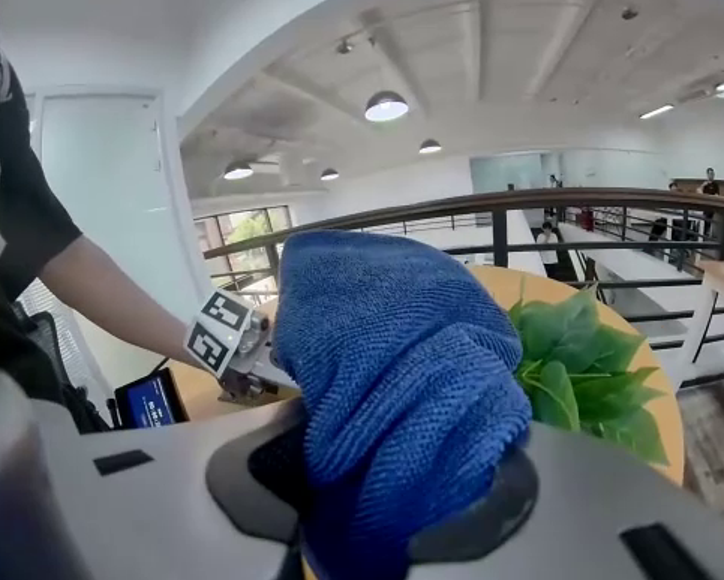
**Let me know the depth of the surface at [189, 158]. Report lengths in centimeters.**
341.9

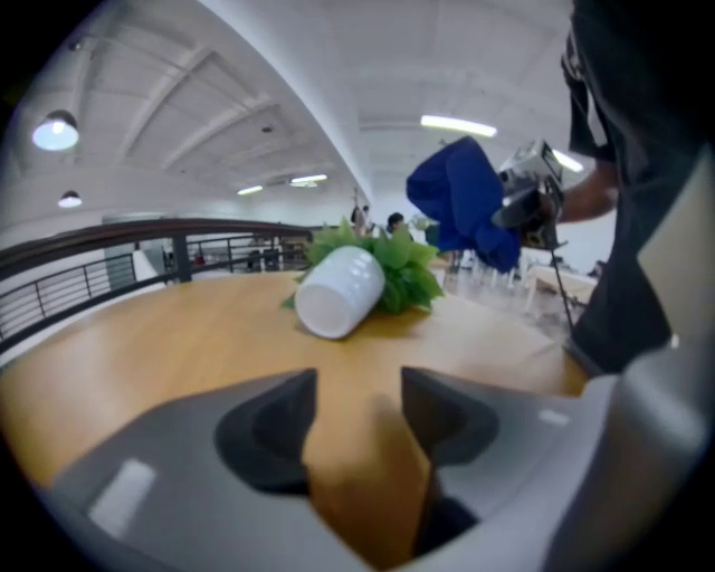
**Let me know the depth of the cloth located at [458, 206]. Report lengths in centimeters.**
16.2

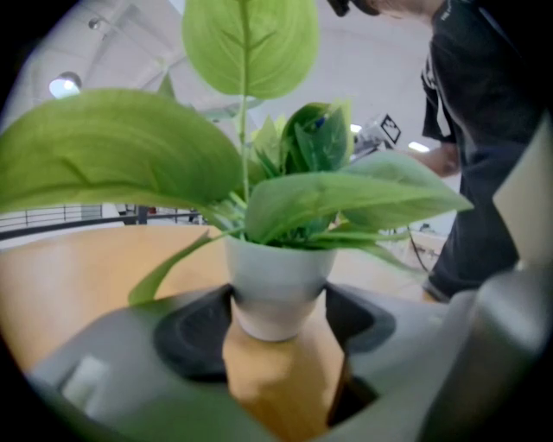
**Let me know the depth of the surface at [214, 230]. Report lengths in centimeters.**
55.7

